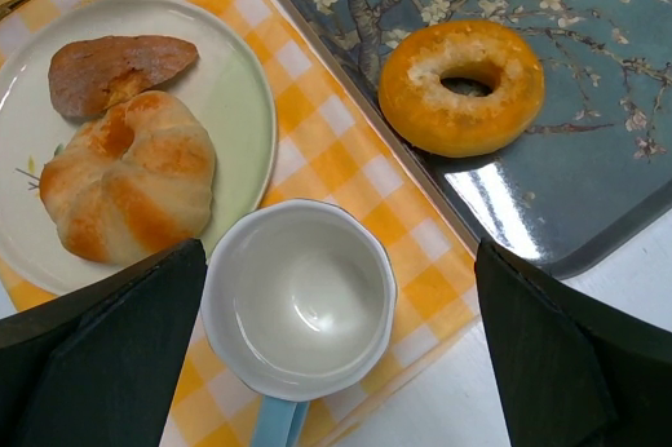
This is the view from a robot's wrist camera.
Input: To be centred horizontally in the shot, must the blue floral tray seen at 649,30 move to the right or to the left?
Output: Left
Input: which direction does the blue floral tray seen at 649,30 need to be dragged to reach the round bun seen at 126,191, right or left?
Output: Left
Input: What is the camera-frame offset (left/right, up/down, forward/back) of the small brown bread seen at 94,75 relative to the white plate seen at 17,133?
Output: Right by 6.9 centimeters, up by 3.3 centimeters and back by 2.8 centimeters
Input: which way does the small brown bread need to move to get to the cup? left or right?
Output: Right
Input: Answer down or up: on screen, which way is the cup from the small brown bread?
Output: Down
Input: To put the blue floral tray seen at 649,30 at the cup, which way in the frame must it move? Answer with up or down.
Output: Down
